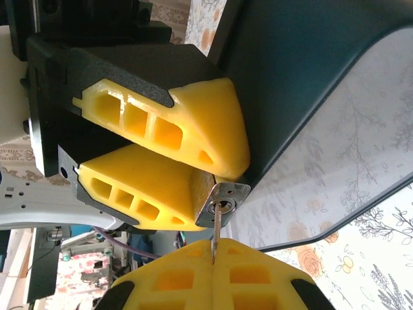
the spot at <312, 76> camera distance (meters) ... 0.075
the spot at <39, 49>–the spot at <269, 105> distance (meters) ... 0.084
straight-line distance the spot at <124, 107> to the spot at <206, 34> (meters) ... 0.455
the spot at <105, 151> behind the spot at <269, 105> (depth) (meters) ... 0.028
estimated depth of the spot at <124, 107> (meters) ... 0.087
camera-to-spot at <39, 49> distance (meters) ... 0.087
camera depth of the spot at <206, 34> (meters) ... 0.486
